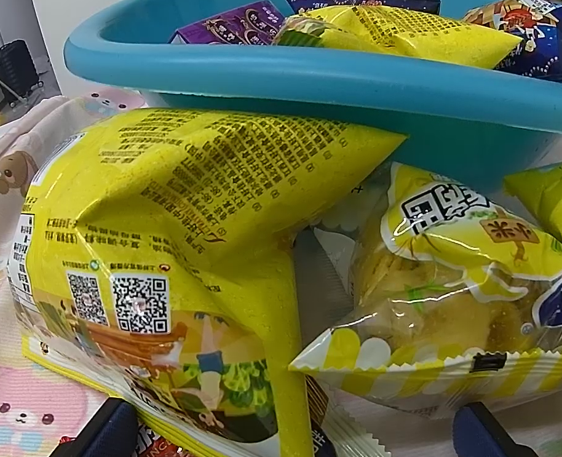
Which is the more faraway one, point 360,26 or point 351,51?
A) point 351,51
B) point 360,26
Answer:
B
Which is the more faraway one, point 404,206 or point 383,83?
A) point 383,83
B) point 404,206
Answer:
B
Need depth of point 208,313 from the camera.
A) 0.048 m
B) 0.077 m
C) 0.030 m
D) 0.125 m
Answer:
B
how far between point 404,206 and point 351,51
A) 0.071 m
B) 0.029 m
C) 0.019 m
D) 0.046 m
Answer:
D
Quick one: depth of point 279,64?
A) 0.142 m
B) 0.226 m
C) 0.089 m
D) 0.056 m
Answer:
C
